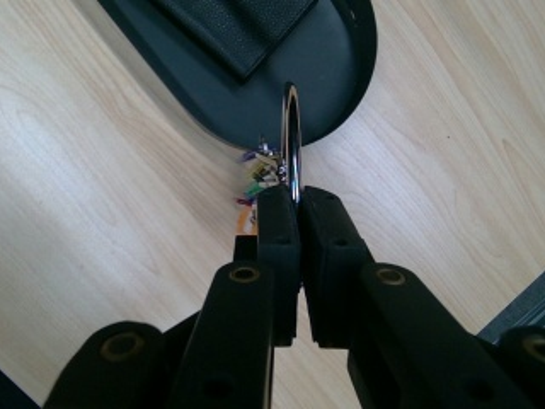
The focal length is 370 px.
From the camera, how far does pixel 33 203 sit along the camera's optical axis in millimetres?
264

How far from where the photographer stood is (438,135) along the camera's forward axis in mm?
313

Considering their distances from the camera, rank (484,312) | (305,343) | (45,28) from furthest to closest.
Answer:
(484,312) → (305,343) → (45,28)

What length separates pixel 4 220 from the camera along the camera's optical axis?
10.29 inches

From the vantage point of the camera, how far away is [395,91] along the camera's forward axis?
0.30 m

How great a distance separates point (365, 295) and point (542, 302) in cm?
131.2

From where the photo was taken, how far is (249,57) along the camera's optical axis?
261mm

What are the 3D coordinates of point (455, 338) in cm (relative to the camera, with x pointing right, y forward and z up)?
(2.8, 5.6, -2.0)

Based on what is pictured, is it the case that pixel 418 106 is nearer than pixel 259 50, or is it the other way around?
pixel 259 50

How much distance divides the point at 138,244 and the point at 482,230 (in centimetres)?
29.1

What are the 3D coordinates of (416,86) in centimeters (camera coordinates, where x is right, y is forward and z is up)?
(11.8, 30.6, 9.8)

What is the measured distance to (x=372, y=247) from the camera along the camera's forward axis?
0.31 meters

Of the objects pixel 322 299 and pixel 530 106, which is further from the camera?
pixel 530 106

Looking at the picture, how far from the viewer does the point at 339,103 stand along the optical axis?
290mm

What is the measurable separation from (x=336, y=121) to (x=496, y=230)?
0.18 metres

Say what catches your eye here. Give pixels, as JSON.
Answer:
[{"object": "tags", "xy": [259, 179]}]

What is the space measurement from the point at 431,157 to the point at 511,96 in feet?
0.30

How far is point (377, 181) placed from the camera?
307 mm
